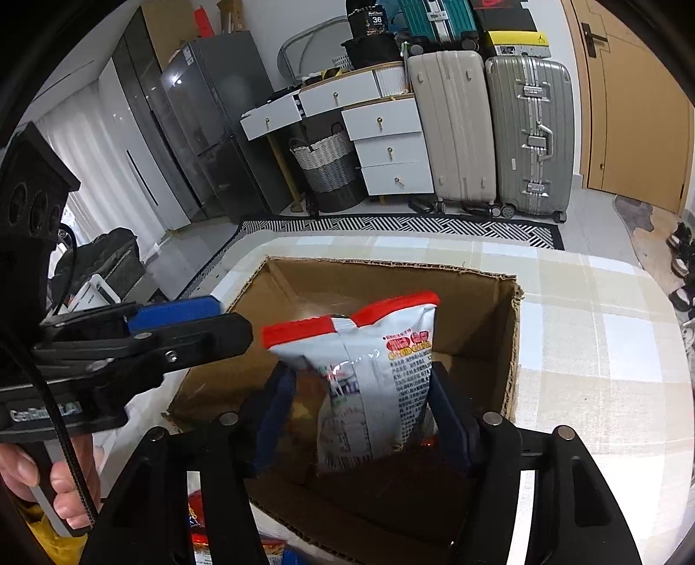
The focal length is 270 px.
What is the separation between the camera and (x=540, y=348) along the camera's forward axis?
0.675 ft

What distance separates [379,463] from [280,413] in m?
0.131

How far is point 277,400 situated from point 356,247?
0.332 metres

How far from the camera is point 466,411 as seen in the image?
0.083 metres

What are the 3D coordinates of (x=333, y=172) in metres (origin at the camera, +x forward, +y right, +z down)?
(1.395, -0.146, -0.730)

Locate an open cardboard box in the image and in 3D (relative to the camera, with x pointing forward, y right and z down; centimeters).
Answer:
[478,313], at (16.5, 7.9, 0.9)

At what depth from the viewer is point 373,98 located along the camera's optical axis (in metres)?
0.962

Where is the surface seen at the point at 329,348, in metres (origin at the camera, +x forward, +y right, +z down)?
(0.106, -0.012, 0.019)

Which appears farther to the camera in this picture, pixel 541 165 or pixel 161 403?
pixel 541 165

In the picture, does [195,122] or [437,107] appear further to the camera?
[195,122]

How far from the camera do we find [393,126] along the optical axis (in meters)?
1.034

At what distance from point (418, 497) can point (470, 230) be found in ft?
3.801

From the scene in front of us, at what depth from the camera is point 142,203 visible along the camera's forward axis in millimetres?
2256

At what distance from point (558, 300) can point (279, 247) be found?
0.451 metres

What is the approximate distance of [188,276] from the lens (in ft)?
5.552

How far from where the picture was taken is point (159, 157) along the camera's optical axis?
1697mm

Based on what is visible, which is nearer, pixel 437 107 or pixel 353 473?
pixel 353 473

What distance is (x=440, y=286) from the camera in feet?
0.540
